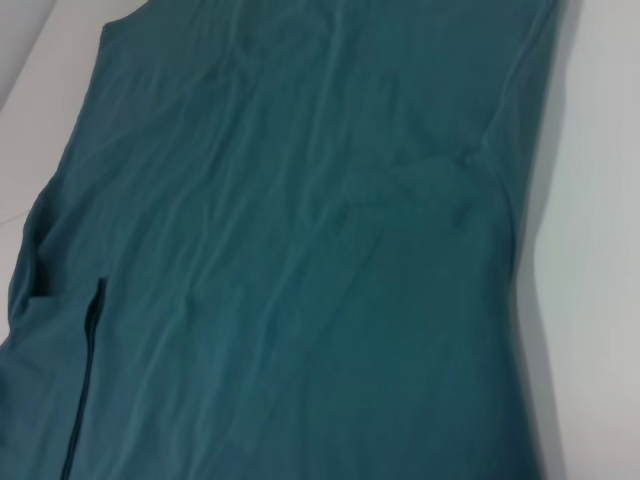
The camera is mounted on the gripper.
Input: What depth would a depth sensor at the camera report for pixel 555,87? Answer in a sentence.
Output: The camera is 0.281 meters from pixel 555,87.
Input: From where the camera stands, is the shirt near 301,251 or pixel 564,171 closer? Answer in a sentence.
Output: Pixel 564,171 is nearer.
Input: How much distance separates the camera from pixel 178,424? Tell me briefly.
Output: Close to 0.326 meters.
Input: Let me know the depth of pixel 378,307. Answer in a sentence.
Output: The camera is 0.281 meters from pixel 378,307.
